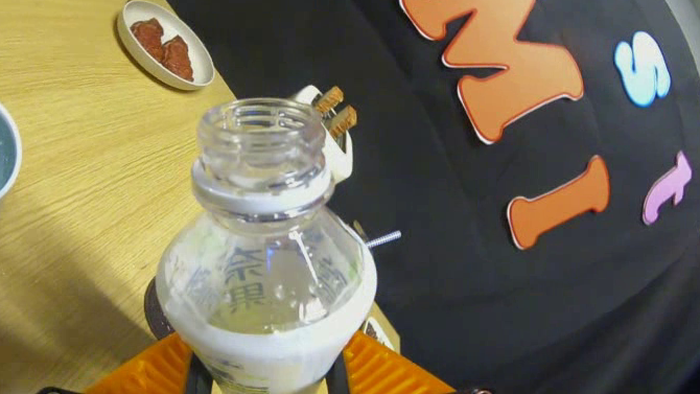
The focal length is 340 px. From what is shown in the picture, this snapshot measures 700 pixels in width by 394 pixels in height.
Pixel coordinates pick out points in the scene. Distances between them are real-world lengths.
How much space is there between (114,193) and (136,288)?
0.379ft

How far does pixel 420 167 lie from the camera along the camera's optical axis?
26.96 inches

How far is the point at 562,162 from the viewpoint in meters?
0.660

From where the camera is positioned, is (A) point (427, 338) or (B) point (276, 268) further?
(A) point (427, 338)

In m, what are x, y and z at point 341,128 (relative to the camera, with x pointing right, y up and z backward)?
(-0.010, 0.106, -0.456)

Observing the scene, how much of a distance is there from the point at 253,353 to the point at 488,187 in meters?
0.696

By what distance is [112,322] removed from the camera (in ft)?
0.716

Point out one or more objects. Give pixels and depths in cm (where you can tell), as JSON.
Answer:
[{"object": "clear plastic bottle", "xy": [262, 254]}, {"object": "small white dish", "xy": [165, 44], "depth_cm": 47.7}, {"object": "wooden table", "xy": [12, 36], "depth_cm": 20.0}]

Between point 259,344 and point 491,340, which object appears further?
point 491,340

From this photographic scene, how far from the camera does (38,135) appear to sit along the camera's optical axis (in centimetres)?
22.0

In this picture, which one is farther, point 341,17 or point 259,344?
point 341,17

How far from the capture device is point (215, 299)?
7.8 cm

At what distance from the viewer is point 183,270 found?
81mm

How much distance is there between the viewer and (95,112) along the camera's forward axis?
303mm

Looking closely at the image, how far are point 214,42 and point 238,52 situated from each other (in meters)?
0.065

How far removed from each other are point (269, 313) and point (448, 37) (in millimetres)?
658

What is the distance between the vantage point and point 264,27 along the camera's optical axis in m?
0.595

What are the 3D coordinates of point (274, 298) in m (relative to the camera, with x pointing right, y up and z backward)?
(-0.018, -0.029, -0.079)
